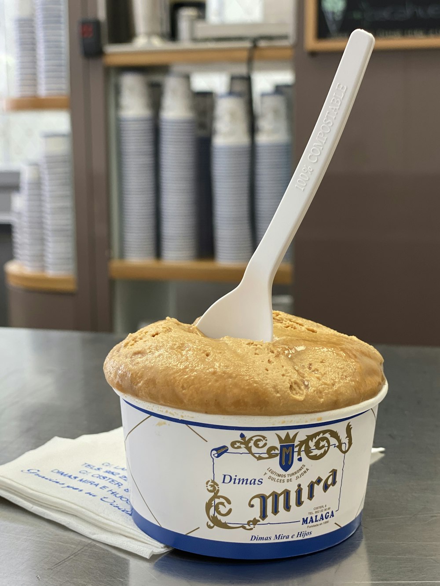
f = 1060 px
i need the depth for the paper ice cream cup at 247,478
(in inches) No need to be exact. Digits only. 14
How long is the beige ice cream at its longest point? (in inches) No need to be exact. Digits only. 4
